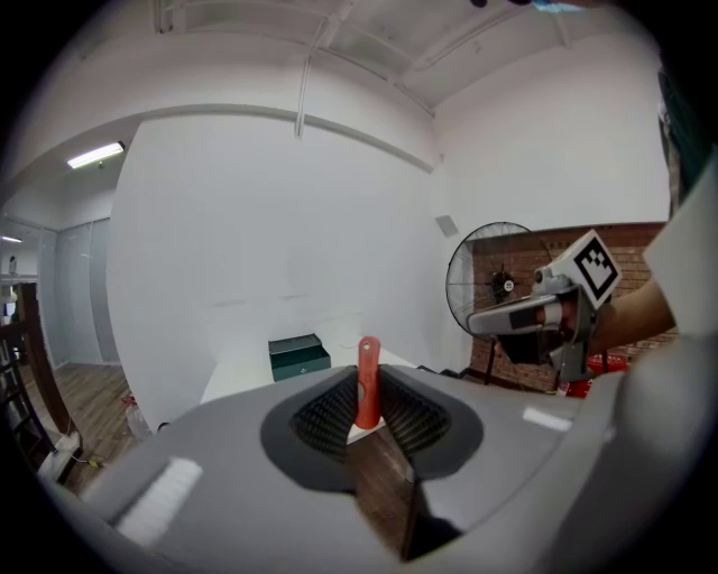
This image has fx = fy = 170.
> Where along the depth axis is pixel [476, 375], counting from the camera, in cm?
The depth is 141.3 centimeters.
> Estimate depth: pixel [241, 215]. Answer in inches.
It's about 25.9 inches away.
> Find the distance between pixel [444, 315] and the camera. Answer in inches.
I'd say 58.9 inches.
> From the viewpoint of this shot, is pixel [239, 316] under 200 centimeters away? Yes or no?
Yes
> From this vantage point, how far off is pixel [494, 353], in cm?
96.8 centimeters or so.
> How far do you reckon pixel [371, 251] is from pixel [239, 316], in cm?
80.9 centimeters
